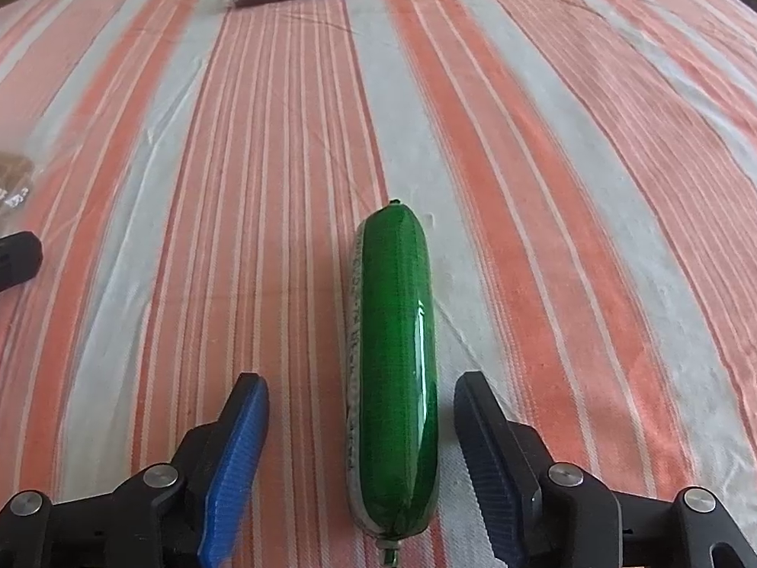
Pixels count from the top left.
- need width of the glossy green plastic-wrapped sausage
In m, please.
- 0.021 m
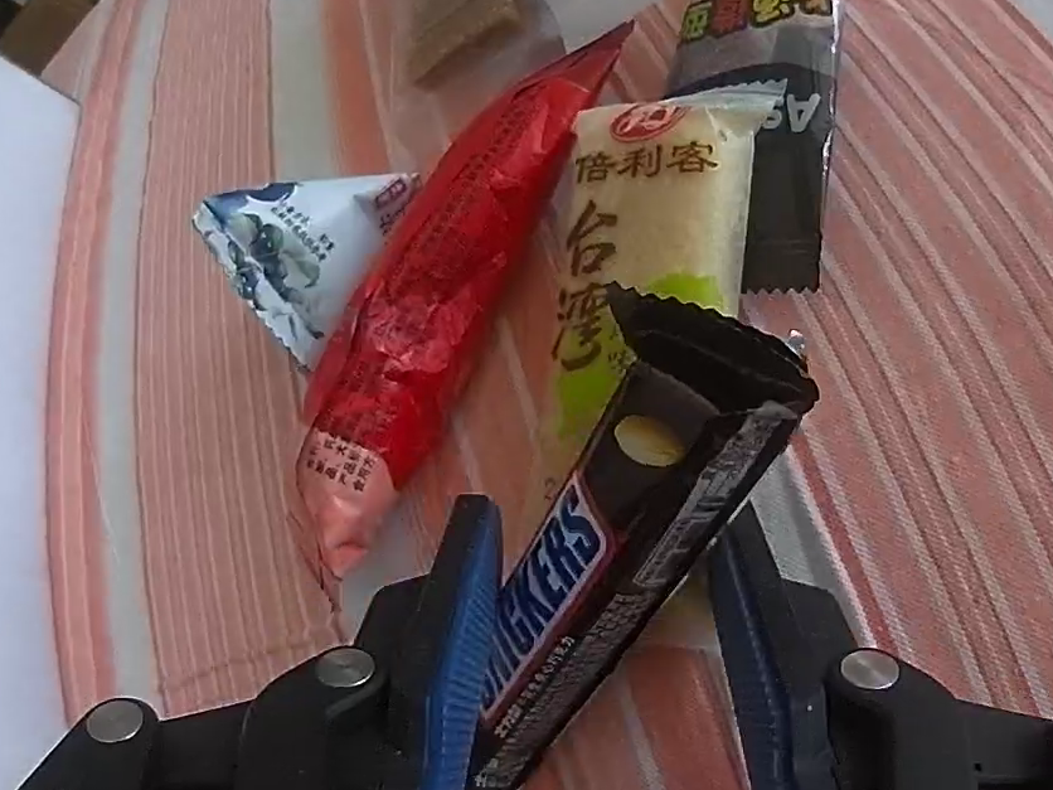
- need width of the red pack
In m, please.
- 0.025 m
